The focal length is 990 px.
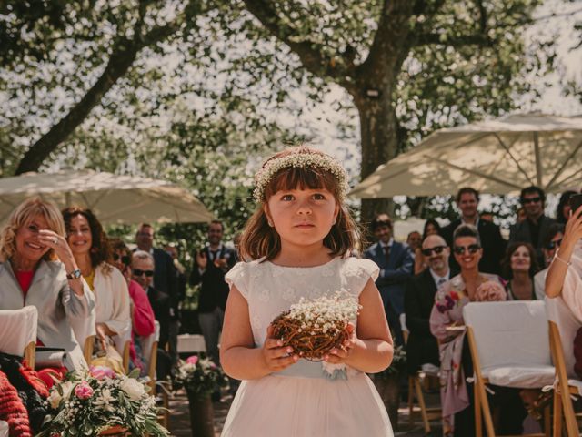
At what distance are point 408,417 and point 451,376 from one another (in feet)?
9.03

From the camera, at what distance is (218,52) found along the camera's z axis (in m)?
17.1

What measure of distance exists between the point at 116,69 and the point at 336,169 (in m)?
15.6

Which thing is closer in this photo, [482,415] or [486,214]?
[482,415]

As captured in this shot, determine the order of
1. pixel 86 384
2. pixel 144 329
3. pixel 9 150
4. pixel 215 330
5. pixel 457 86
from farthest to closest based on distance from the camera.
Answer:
pixel 9 150, pixel 457 86, pixel 215 330, pixel 144 329, pixel 86 384

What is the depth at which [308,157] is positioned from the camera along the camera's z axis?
3.62 meters

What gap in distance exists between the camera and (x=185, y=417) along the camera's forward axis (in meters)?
11.3

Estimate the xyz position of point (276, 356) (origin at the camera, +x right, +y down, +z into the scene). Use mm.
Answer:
(-45, 442, 3180)

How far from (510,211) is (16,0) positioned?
815 inches

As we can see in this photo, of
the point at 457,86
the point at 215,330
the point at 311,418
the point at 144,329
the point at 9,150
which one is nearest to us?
the point at 311,418

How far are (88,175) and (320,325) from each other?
924 centimetres

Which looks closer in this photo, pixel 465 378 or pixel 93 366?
pixel 93 366

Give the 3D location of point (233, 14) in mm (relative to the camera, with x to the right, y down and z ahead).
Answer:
(-935, -3305, 16031)

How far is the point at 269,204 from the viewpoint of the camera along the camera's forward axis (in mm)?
3645

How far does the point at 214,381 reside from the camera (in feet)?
30.0

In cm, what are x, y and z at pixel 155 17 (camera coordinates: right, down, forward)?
(-232, -345, 1703)

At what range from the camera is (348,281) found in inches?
141

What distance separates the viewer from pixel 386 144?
1431 cm

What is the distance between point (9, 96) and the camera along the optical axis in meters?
20.4

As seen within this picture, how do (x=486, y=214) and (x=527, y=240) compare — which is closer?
(x=527, y=240)

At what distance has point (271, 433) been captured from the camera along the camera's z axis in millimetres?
3486

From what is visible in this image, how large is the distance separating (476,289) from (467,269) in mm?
301

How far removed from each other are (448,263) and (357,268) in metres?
6.88
